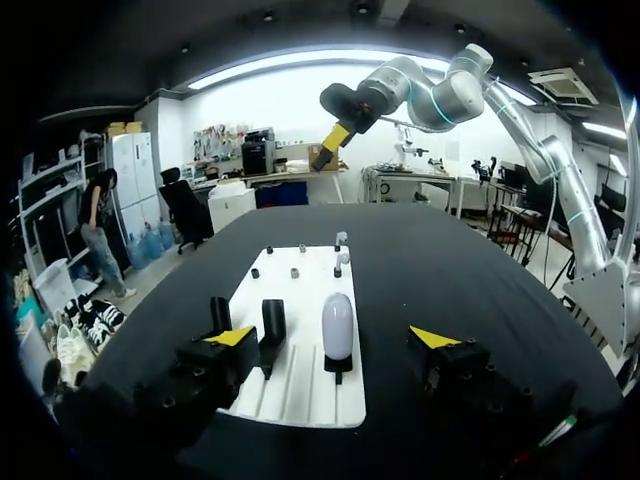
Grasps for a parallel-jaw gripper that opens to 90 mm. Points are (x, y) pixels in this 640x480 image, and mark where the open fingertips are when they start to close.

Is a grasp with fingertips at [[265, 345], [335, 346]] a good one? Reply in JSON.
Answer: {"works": false, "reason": "finger_hits_object"}

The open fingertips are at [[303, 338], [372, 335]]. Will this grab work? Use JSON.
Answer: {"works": true}

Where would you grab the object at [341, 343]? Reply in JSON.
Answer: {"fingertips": [[309, 340], [366, 339]]}

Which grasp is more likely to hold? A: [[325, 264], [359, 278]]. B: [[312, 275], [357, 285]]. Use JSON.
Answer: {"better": "A", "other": "misses"}

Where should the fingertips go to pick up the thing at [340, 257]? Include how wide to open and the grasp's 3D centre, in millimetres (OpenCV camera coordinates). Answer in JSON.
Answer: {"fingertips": [[327, 270], [356, 270]], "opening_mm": 41, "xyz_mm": [10, 26, 296]}

